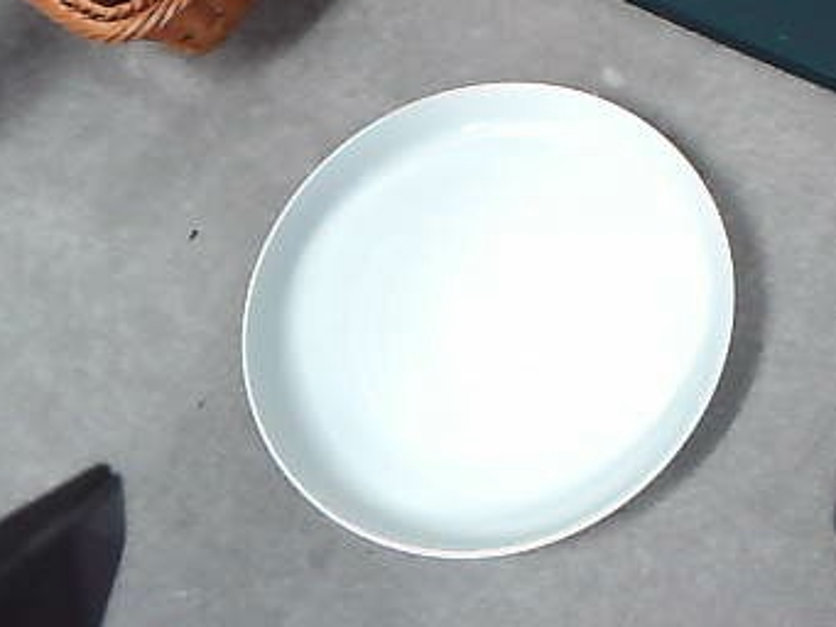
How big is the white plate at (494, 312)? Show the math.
Real size ≈ 18.5 cm
Edges: (243, 382), (731, 260)
Size in pixels = √((731 − 243)² + (382 − 260)²) = 503 px
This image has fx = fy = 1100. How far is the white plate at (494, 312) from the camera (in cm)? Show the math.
Distance from the camera = focal length × real size ÷ size in pixels = 1100 × 18.5 ÷ 503 = 40.5 cm
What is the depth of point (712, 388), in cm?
36.9
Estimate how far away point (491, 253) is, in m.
0.427
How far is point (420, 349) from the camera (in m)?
0.417
